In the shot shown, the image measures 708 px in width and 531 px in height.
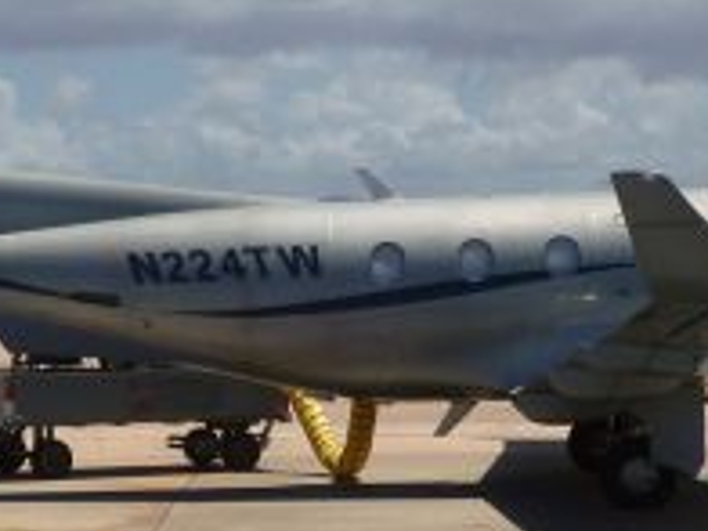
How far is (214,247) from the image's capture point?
22635 mm

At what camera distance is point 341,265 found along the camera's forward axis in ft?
73.5

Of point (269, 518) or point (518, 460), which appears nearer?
point (269, 518)

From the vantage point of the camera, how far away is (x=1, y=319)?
2290cm

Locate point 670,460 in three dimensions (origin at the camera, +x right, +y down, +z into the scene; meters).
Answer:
(3.01, 1.86, 20.12)

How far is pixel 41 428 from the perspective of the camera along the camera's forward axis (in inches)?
943

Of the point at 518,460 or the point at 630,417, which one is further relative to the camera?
the point at 518,460

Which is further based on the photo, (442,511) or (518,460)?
(518,460)

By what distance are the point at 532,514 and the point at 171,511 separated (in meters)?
3.64

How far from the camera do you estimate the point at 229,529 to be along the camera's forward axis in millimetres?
19691

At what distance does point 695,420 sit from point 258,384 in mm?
5316

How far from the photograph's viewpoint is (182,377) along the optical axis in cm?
2286

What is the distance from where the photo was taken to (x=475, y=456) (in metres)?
25.7

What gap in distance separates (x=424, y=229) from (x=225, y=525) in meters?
4.28

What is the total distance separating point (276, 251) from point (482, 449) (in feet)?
17.6

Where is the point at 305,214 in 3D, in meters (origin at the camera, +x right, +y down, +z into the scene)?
(-0.52, -0.55, 22.84)

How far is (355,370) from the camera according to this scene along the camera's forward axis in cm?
2258

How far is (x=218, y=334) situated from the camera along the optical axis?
74.3 ft

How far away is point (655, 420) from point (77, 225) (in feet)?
22.1

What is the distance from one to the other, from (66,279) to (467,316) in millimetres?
4314

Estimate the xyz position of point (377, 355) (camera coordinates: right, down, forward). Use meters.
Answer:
(0.25, 0.96, 22.44)
